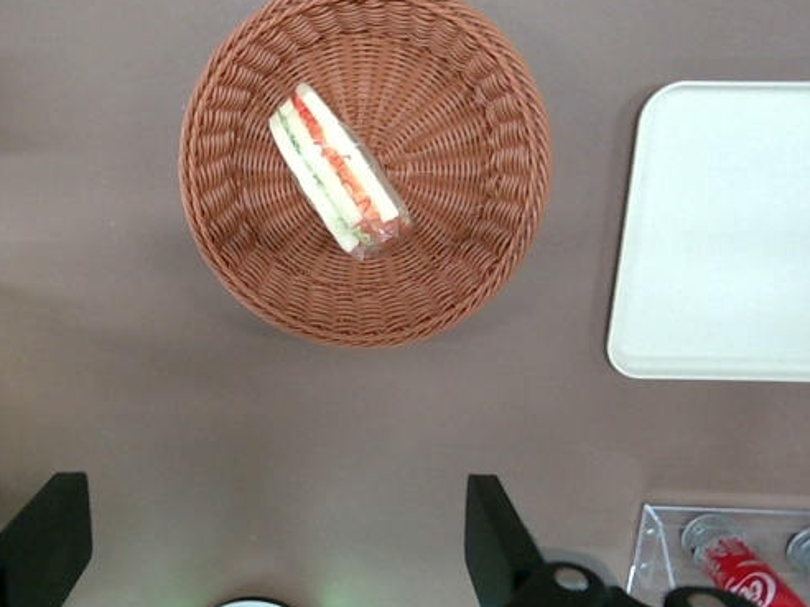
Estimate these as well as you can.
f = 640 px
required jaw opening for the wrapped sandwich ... 0.054 m
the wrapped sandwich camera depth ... 0.447 m
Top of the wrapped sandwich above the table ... 0.130 m
